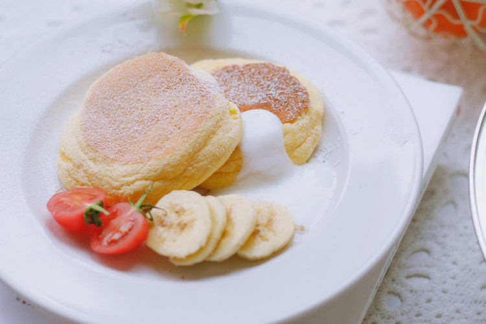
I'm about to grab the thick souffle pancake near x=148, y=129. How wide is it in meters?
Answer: 0.11
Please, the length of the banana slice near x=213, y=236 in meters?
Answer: 0.04
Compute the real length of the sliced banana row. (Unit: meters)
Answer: 0.08
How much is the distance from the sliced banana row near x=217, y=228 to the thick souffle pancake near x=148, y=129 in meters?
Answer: 0.08
